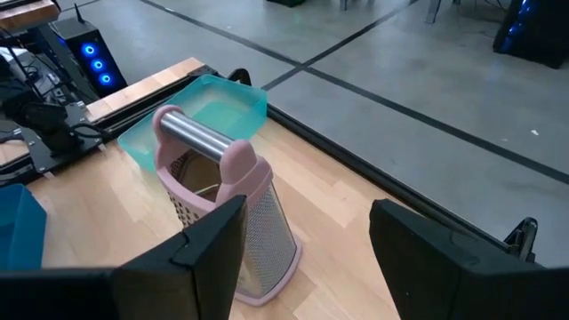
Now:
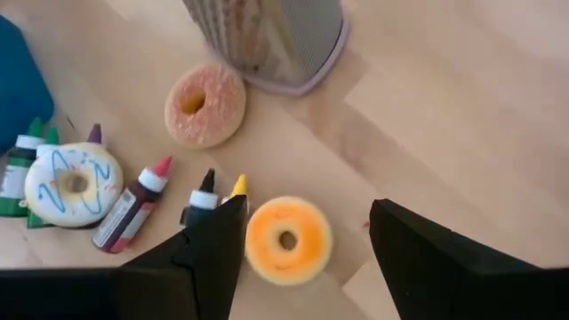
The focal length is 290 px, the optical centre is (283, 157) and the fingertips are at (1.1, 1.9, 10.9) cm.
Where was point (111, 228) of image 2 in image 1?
out of view
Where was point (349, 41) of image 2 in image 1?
[300, 265]
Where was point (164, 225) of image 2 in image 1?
out of view
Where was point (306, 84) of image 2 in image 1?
[264, 296]
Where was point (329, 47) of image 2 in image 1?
[284, 269]
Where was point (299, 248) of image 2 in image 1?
out of view
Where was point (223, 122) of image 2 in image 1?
out of view
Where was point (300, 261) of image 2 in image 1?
out of view
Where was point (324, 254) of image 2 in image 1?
out of view
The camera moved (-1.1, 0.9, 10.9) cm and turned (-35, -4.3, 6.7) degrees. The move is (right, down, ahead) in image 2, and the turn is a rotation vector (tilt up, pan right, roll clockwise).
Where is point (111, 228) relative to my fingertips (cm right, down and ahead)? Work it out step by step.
Match in image 1: out of view, so can't triangulate
Depth by eye ~ 29.5 cm
Right of the camera ~ -17.7 cm
Down from the camera ~ 7.2 cm
Offset = (right, down, depth) - fingertips = (-17.7, 7.2, 29.5) - (1.1, 1.9, 10.9) = (-18.8, 5.3, 18.6) cm
Is that point where the fingertips would close? no
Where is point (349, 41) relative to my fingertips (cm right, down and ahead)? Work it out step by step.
Match in image 1: (300, 265)
Lens distortion: small
Without the rotation = (300, 265) rotated by (35, 4.3, -6.7) degrees = (324, 78)
Shift in y = 78 - 41 = 37 px
Pixels from centre = 78 - 157 = -79 px
Depth = (focal length * move down - pixels from centre * move ahead) / shift = (290 * 0.9 - (-79) * 10.9) / 37 = (261 - (-861.1)) / 37 = 1122.1 / 37 = 30.3 cm
Right of the camera ~ 7.0 cm
Down from the camera ~ -12.3 cm
Offset = (right, down, depth) - fingertips = (7.0, -12.3, 30.3) - (1.1, 1.9, 10.9) = (5.9, -14.2, 19.4) cm
Is that point where the fingertips would close? no
